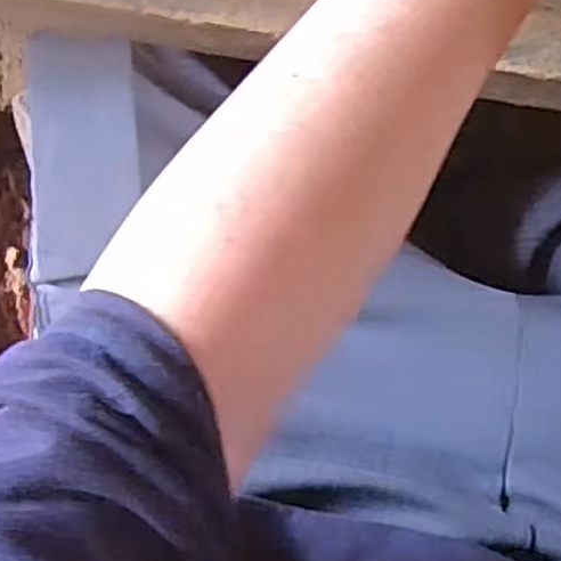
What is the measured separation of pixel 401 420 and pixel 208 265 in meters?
0.255

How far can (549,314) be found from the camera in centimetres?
49.4

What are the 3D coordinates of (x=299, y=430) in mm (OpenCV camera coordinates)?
(10, 80, 444)

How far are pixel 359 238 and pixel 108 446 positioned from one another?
110 millimetres

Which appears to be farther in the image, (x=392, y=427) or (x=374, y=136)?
(x=392, y=427)

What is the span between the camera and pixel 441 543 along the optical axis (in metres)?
0.399

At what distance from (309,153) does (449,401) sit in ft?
0.857

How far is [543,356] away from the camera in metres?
0.488

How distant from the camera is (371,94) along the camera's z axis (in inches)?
10.50

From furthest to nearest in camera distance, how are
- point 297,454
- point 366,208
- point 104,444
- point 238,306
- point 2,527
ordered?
point 297,454
point 366,208
point 238,306
point 104,444
point 2,527

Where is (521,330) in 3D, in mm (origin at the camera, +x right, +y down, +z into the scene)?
(141, 28, 492)

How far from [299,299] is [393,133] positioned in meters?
0.064

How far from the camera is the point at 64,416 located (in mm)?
217

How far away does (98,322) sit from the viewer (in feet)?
0.782

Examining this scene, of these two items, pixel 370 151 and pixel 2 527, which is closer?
pixel 2 527

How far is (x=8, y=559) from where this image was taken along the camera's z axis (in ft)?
0.642

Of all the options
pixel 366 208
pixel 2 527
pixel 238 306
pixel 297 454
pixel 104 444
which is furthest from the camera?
pixel 297 454

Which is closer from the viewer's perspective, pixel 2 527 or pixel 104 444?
pixel 2 527

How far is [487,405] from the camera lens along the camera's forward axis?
479 millimetres

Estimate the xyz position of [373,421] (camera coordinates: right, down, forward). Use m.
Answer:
(0.051, 0.078, 0.463)

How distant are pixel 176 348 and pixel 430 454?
0.265 m

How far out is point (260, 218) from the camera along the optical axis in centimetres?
24.9

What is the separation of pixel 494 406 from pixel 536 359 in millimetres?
38
